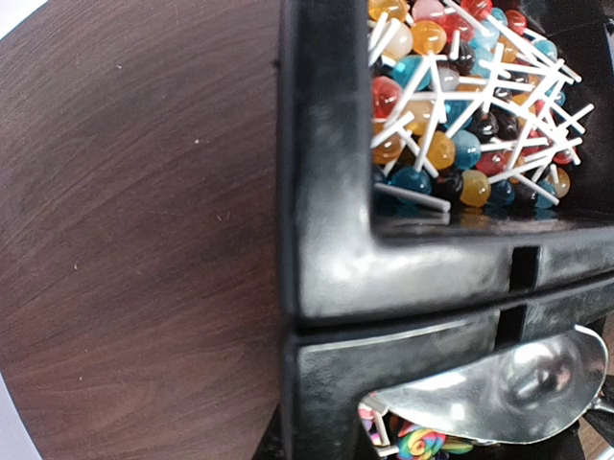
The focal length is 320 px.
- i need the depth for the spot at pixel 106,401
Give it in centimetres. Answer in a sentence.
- From the lens, the spot at pixel 106,401 is about 18.8cm away.
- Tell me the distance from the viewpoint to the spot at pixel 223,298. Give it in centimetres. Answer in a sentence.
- From the lens, the spot at pixel 223,298 is about 19.5cm away.
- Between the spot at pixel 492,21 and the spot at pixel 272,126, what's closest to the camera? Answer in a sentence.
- Between the spot at pixel 492,21 and the spot at pixel 272,126, the one more in the foreground is the spot at pixel 492,21.
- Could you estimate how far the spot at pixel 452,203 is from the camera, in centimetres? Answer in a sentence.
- The distance from the camera to the spot at pixel 452,203 is 11.3cm.
